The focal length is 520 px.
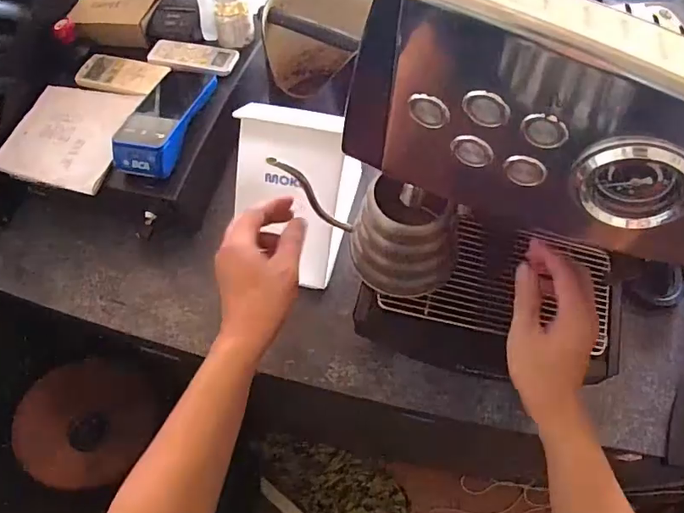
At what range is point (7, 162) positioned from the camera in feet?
2.075

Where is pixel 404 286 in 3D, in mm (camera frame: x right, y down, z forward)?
(63, 30, 520)

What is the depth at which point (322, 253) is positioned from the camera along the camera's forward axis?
616mm

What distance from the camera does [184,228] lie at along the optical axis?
2.409 ft

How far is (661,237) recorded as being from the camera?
0.352 m

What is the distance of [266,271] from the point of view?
1.450 ft

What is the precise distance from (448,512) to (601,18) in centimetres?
138.7

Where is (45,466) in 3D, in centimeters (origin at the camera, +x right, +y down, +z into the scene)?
(-57.3, 37.8, 81.0)

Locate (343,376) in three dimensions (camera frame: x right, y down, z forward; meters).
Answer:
(0.001, 0.145, 0.618)

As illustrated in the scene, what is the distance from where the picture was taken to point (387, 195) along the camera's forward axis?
17.87 inches

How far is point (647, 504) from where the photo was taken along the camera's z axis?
928 mm

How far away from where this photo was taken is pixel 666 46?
0.586 feet

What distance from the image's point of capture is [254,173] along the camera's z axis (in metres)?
0.583

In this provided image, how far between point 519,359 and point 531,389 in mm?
26

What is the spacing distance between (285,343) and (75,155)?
1.242 feet
